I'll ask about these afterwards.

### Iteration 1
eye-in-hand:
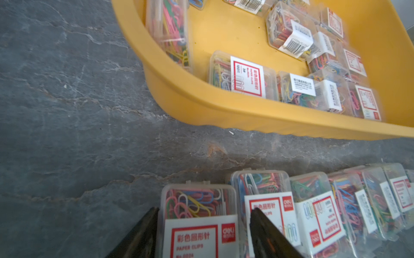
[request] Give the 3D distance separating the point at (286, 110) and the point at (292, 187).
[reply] Around 88 millimetres.
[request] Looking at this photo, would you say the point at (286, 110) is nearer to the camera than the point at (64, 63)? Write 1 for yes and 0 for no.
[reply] 1

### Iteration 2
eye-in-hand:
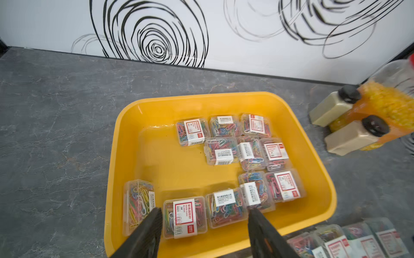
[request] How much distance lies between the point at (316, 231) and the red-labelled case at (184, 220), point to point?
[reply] Around 238 millimetres.
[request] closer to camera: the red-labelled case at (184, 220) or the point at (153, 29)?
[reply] The red-labelled case at (184, 220).
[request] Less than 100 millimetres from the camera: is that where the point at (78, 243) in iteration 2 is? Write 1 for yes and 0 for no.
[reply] 0
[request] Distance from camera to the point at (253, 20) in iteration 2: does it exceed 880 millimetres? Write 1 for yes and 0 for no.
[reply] 0
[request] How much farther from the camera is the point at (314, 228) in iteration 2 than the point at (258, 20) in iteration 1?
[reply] 79 millimetres.
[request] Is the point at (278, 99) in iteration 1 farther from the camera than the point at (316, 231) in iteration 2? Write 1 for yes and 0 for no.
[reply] 0
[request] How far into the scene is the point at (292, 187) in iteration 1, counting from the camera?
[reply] Around 128 millimetres.
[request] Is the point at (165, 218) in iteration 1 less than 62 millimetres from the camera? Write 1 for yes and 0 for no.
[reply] 0
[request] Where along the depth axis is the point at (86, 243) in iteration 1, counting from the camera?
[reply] Around 87 millimetres.
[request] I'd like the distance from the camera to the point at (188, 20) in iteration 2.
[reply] Around 387 millimetres.
